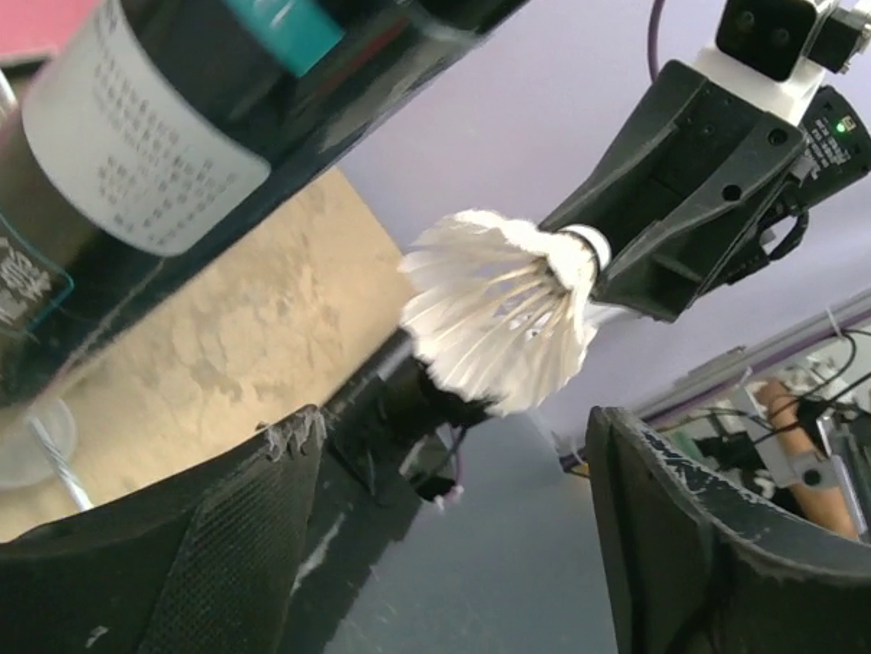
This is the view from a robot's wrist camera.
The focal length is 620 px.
How far does the shuttlecock near <502, 277> sit to either side of the jaws?
Answer:
0.3 inches right
Distance the end effector must still advance to come level with the shuttlecock near <502, 277>?
Answer:
~2.9 inches
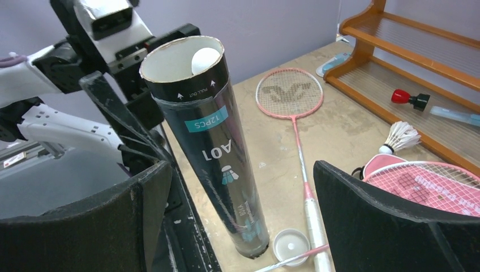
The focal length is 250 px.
How far does the tube near <194, 98> sit to either side of the jaws?
Answer:
1.4 inches left
Distance the end effector must still advance to come level with the tube near <194, 98>?
Answer:
~2.2 inches
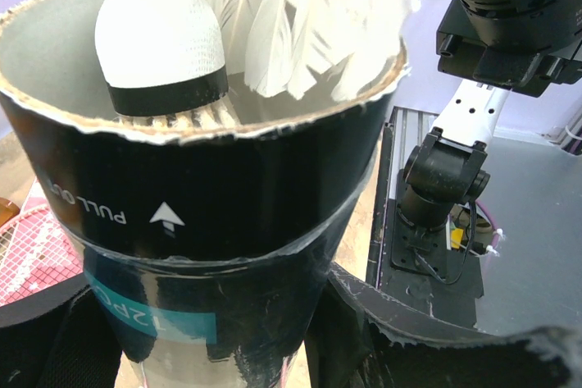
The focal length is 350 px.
How far does the white feather shuttlecock near <160, 47> sit to either side of the jaws?
Answer:
0.4 inches left
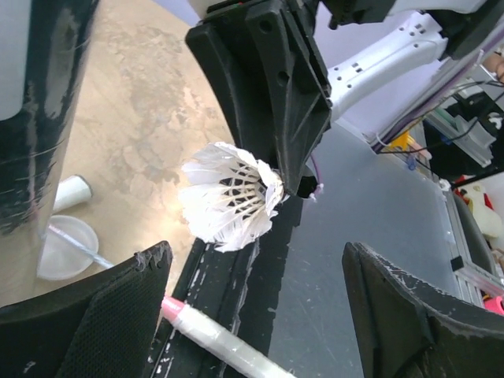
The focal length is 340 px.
How far does the shuttlecock sit to either side of the jaws?
Answer:
0.9 inches left
